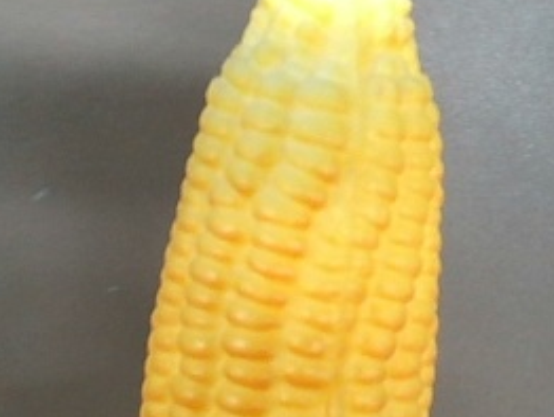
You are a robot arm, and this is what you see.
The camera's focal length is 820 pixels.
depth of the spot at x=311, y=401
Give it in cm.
Roughly 11.2 cm.
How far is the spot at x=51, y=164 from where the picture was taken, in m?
It's 0.216 m away.
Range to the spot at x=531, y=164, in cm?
The spot at x=531, y=164 sits about 20.8 cm away.
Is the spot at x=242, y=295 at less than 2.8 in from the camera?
No
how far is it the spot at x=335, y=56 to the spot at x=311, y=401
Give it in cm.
About 4.7 cm.
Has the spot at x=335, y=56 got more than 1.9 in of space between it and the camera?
Yes
